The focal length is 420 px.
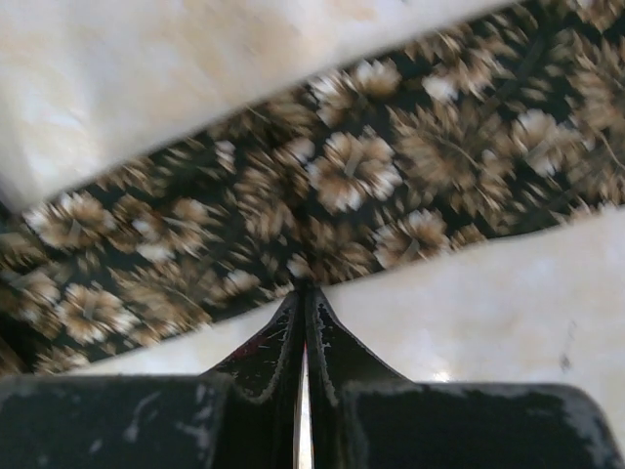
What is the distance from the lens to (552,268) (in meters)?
0.14

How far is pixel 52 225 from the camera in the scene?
13.4 centimetres

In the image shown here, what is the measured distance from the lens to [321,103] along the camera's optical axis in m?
0.12

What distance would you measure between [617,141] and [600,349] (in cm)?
7.9

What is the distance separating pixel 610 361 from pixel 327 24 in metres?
0.16

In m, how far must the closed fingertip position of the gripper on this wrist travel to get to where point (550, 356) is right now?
0.10

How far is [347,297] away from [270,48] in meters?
0.08

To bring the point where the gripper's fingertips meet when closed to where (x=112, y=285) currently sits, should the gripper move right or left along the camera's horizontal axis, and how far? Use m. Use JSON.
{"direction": "left", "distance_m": 0.063}

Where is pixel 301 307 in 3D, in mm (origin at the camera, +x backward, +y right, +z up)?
(-122, -3, -21)

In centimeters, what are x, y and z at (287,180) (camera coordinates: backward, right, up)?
(-12.5, -0.7, 1.6)

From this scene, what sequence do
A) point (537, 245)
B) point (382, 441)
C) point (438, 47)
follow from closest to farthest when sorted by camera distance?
point (382, 441) < point (438, 47) < point (537, 245)

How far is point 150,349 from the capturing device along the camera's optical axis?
15.6 centimetres

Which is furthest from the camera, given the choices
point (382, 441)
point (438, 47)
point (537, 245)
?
point (537, 245)

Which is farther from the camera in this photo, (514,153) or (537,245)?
(537,245)

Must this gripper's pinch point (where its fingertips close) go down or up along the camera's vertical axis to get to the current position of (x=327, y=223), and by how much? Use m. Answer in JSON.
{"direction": "up", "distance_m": 0.025}

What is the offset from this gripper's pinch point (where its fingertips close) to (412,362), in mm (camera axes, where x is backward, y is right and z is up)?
(-8, 40, -26)

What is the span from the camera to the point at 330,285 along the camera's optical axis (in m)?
0.14

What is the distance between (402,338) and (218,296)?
0.07 metres

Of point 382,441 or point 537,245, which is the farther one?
point 537,245

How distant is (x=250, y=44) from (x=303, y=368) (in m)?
0.09

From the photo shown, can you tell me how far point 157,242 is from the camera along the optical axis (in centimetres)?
13.2

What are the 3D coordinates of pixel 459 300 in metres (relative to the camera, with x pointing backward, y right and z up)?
(-0.148, 0.052, -0.023)

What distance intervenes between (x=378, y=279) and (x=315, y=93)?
0.07 meters

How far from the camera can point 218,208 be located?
127 mm

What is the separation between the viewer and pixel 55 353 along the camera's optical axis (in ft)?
0.49

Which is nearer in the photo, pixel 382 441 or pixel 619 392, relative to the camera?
pixel 382 441

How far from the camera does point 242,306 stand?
0.14m
